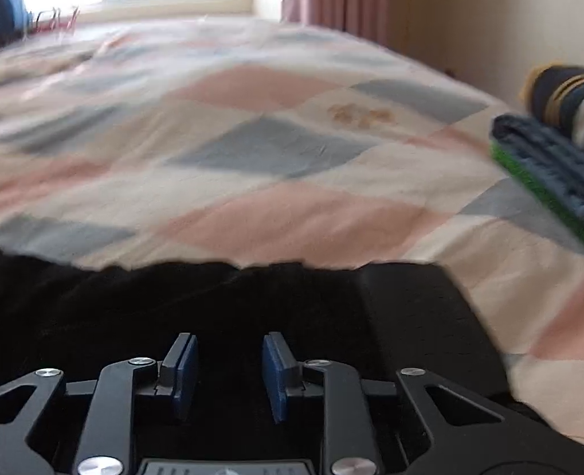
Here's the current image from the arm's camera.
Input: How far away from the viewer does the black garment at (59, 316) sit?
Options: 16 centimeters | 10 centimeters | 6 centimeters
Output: 16 centimeters
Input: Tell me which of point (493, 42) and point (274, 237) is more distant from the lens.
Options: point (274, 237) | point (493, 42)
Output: point (493, 42)
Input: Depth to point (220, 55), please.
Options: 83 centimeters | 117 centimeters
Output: 83 centimeters
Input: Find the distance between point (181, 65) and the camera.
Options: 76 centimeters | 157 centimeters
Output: 76 centimeters
